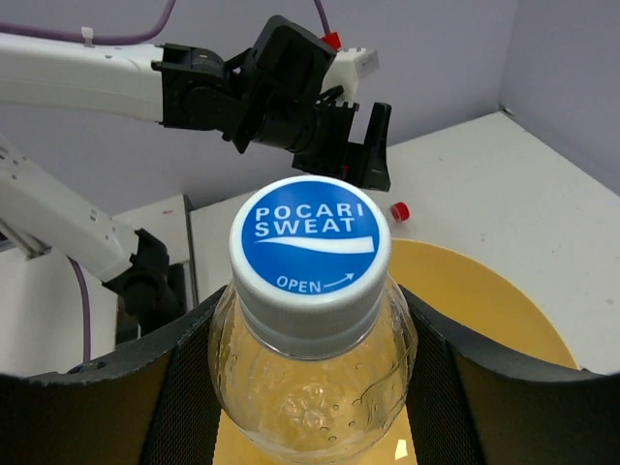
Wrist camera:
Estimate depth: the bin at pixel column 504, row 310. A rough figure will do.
About 273 mm from the camera.
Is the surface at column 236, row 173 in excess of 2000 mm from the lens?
no
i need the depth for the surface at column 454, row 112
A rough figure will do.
Roughly 853 mm from the viewpoint.
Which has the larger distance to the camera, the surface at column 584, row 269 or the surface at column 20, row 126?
It would be the surface at column 20, row 126.
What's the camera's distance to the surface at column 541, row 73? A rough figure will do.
Maybe 722 mm.
